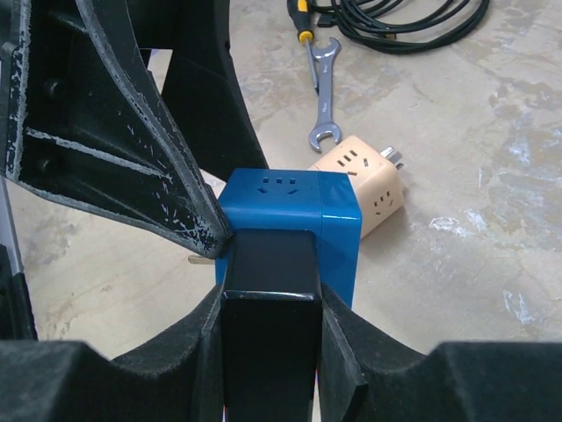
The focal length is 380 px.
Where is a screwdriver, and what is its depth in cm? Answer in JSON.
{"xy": [305, 39], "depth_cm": 47.3}
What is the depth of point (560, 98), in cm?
31.9
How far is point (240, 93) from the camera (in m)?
0.194
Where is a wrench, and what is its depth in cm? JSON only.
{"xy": [326, 129], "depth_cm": 39.4}
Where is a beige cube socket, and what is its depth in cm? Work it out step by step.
Position in the image: (354, 158)
Opposite edges: (336, 146), (388, 215)
Apparent size = sqrt((388 - 336)^2 + (215 - 146)^2) = 86 px
Actual size: about 7.0 cm
Depth = focal length * actual size / apparent size = 380 * 7.0 / 86 = 30.9 cm
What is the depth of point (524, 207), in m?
0.286
